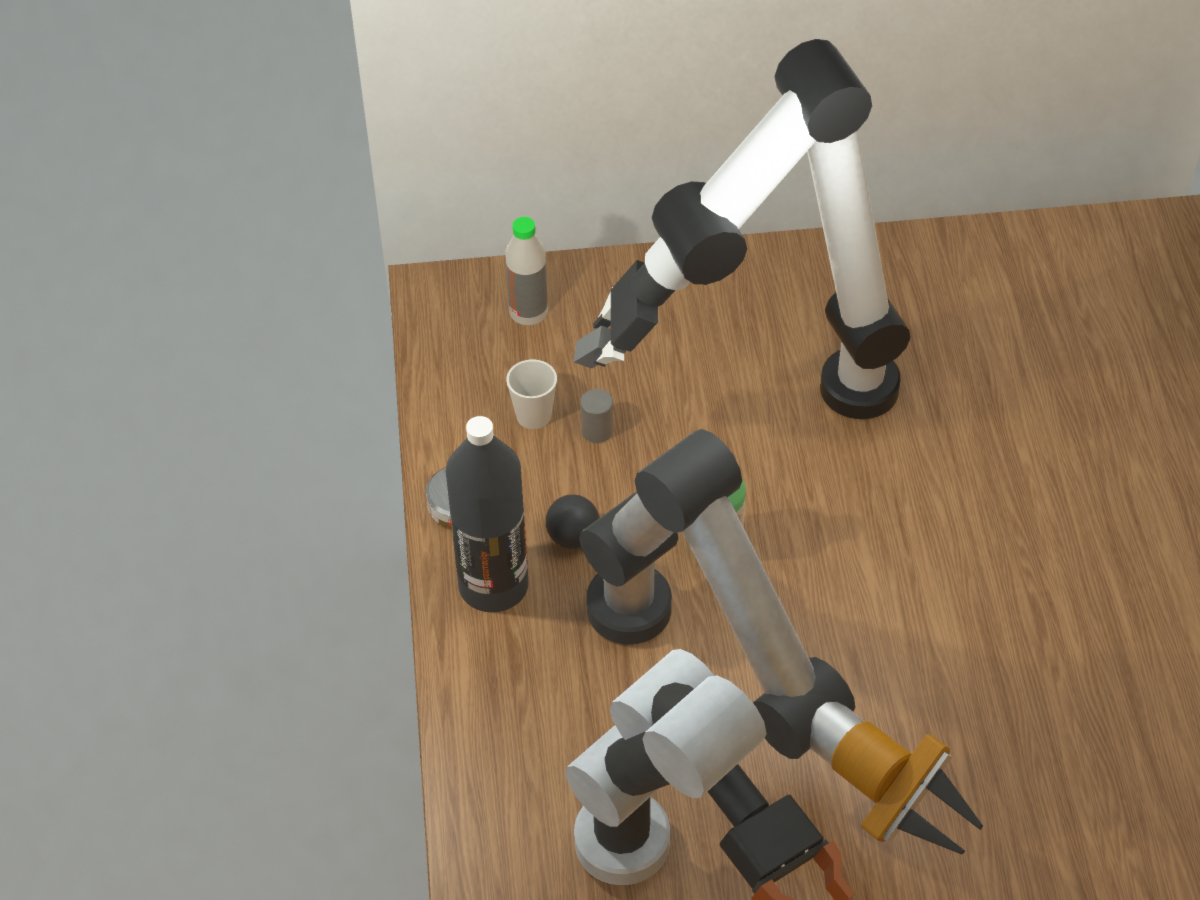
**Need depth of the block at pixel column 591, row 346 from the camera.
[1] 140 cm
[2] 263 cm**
2

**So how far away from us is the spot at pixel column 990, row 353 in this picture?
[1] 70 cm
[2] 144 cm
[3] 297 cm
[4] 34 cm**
3

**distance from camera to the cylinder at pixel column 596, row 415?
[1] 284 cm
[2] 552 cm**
1

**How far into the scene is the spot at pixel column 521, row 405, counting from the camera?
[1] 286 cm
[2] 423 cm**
1

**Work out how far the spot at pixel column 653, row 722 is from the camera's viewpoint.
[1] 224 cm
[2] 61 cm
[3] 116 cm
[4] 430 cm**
1

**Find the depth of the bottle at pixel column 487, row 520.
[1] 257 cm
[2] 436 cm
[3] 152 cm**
1

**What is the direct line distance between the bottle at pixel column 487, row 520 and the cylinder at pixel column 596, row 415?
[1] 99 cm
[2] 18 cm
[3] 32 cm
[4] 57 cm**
3

